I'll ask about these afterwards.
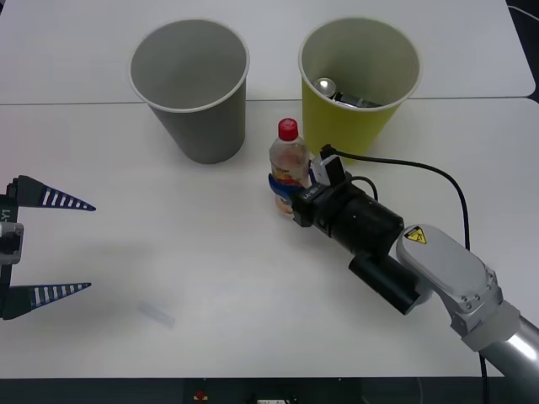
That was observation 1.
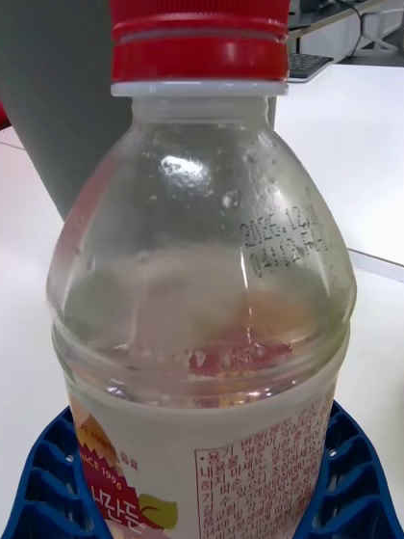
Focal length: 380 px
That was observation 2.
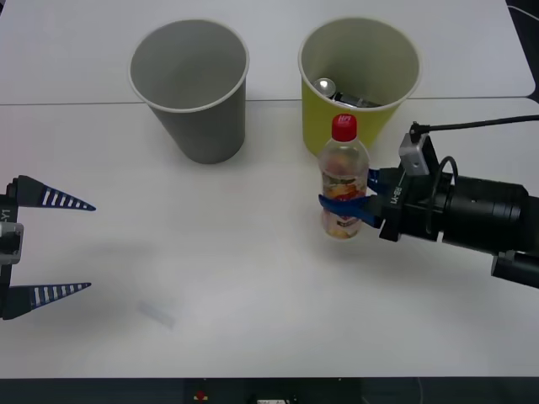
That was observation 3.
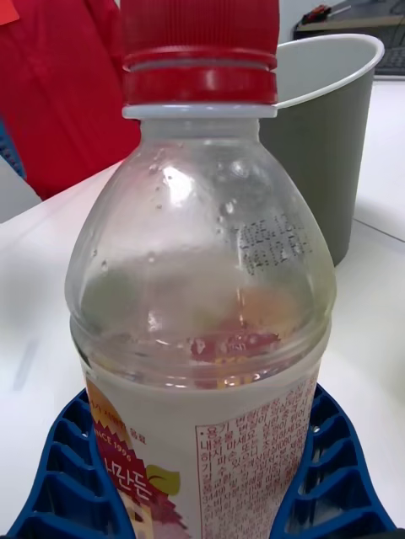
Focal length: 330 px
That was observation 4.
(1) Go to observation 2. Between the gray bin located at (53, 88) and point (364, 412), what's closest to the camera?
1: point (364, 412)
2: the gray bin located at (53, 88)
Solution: 2
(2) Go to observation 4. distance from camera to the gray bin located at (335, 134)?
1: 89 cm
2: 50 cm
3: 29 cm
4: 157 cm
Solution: 3
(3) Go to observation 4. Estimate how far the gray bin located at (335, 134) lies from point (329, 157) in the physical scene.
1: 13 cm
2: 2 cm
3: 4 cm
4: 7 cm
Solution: 2
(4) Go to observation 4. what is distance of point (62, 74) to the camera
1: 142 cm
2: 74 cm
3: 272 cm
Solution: 2
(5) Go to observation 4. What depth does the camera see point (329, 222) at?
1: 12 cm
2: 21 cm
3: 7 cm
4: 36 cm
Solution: 4
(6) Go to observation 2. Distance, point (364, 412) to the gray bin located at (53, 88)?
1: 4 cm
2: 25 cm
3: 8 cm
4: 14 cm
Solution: 2
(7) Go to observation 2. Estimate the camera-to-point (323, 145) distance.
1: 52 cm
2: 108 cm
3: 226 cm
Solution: 1
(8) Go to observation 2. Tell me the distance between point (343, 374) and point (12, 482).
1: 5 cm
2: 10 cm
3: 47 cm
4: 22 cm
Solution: 4
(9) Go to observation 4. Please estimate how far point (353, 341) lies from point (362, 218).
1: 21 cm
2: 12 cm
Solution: 1
